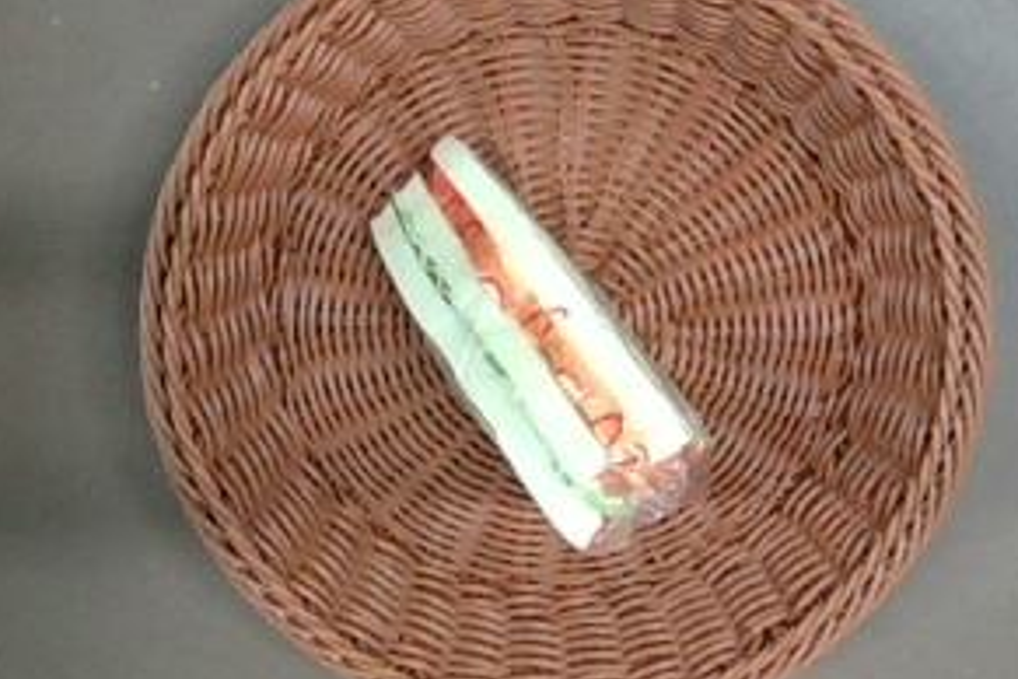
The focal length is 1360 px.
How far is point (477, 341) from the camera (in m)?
0.44
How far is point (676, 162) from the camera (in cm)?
49.4
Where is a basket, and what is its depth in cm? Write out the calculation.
Location: (715, 131)
Endpoints: (141, 322), (988, 322)
Size in pixels = 988 − 141 = 847 px
Real size ≈ 29.1 cm
Depth = focal length × real size ÷ size in pixels = 1360 × 29.1 ÷ 847 = 46.7 cm
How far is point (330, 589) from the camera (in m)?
0.50
